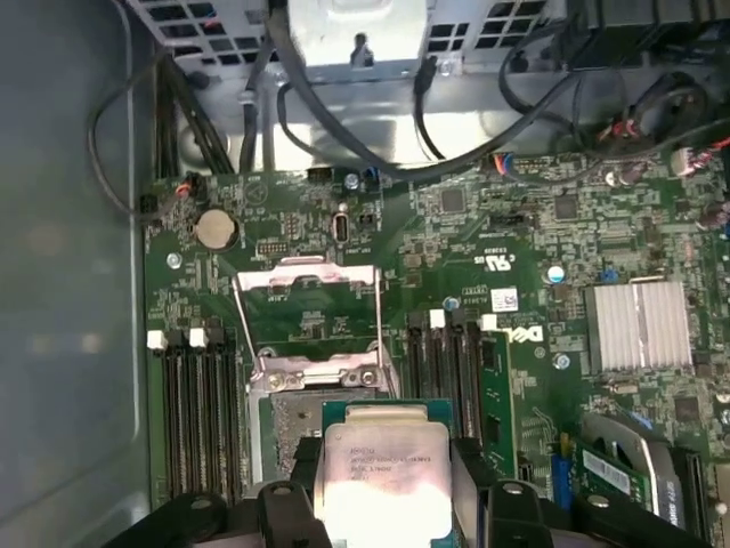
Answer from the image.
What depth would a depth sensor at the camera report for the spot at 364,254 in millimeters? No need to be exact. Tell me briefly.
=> Maybe 233 mm.
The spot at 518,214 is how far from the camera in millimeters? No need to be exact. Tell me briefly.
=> 231 mm, roughly.
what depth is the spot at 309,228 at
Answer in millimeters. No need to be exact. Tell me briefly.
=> Somewhere near 235 mm.
